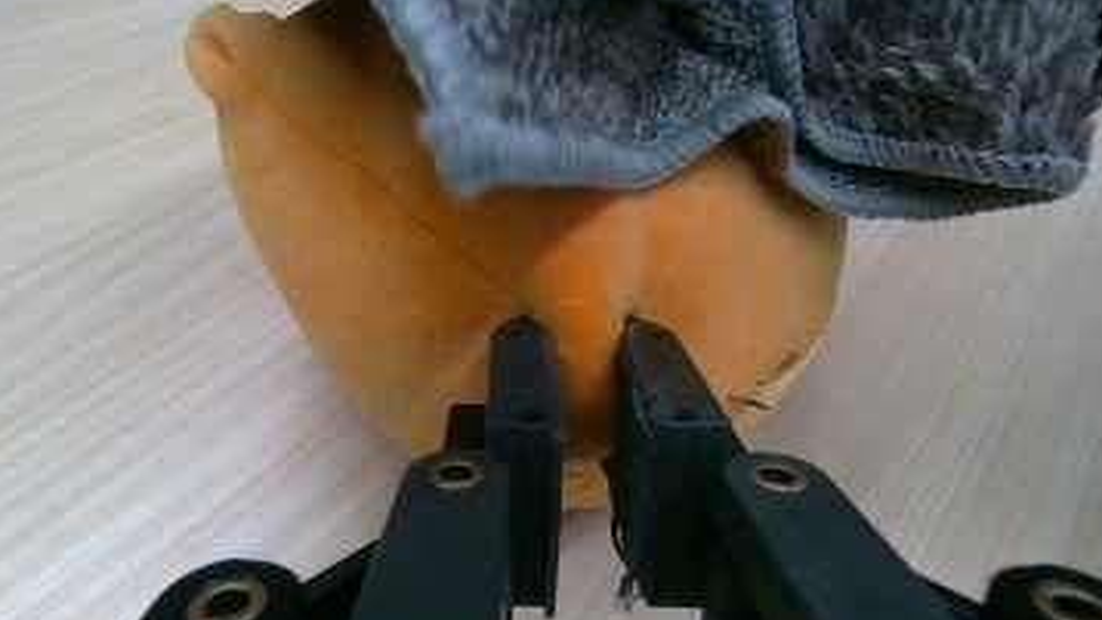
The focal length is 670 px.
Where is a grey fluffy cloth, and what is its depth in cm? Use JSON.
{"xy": [896, 81], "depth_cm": 10.4}
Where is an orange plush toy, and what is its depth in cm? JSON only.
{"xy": [405, 266], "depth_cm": 12.1}
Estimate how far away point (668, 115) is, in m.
0.111
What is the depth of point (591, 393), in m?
0.097
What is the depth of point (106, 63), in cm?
26.5
